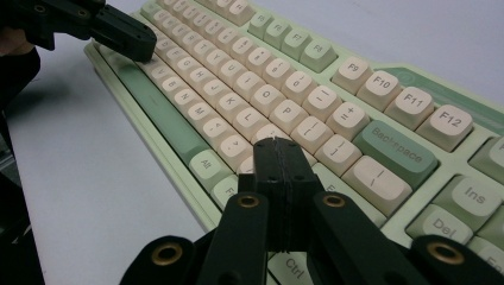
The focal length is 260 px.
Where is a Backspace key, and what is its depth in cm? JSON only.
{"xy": [396, 152], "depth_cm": 12.3}
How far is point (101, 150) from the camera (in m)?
0.204
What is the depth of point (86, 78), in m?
0.260
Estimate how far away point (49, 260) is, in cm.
16.1
